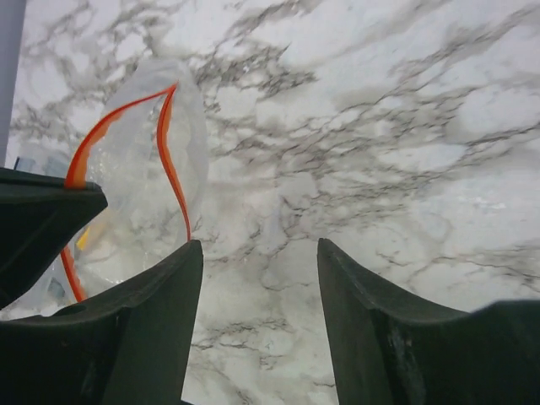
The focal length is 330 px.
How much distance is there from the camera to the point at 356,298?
0.083 metres

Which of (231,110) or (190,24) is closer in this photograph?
(231,110)

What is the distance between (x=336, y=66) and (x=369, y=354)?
336 millimetres

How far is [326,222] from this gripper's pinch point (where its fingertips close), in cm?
20.0

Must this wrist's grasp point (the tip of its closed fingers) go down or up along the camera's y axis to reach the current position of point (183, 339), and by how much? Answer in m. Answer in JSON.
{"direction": "down", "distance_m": 0.029}

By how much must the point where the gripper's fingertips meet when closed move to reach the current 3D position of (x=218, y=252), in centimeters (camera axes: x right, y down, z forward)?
(-5.7, 3.7, 23.7)

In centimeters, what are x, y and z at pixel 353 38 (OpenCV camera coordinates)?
(8.5, -17.5, 34.6)

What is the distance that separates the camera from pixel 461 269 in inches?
11.37

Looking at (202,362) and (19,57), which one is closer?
(202,362)

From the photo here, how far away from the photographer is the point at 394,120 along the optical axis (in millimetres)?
323

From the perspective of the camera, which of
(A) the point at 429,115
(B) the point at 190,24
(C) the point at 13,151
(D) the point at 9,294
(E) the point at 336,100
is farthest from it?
(C) the point at 13,151

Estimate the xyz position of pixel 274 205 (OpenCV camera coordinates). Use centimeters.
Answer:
(0.3, 0.1, 36.4)

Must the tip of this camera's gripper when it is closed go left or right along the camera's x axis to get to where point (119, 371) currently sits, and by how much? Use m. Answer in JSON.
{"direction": "left", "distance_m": 0.026}

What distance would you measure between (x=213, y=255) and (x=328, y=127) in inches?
7.62

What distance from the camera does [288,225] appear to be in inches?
13.99

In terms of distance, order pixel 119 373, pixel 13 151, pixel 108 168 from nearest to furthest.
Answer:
pixel 119 373, pixel 108 168, pixel 13 151

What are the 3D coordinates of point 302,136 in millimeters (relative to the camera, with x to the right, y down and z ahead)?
(33, -74, 359)

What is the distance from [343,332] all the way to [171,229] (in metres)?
0.352

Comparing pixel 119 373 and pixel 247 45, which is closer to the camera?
pixel 119 373

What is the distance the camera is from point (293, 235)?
0.352m

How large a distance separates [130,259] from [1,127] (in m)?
0.408

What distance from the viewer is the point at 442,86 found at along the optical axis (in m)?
0.308

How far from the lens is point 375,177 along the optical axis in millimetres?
325

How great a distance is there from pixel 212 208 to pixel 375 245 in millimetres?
190

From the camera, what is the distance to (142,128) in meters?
0.450

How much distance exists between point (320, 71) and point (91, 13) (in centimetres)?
40.3

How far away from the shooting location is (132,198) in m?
0.445
